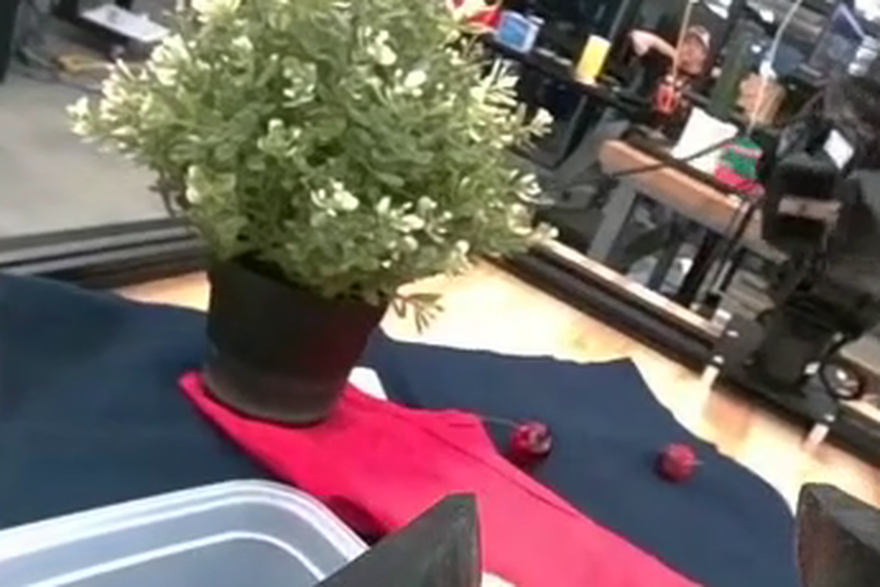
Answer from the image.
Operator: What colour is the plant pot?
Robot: The plant pot is black.
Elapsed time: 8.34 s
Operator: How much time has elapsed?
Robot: The elapsed time is 8.34 s.
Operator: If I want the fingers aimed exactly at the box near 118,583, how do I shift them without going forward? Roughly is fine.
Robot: About 0.15 meters to the left and 0.09 meters down.
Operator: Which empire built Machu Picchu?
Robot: Machu Picchu was built by the Inca Empire.
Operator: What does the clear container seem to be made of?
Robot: Translucent plastic
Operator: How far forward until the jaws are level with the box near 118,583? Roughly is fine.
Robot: Close to 0.12 meters.
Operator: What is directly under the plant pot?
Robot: A red cloth
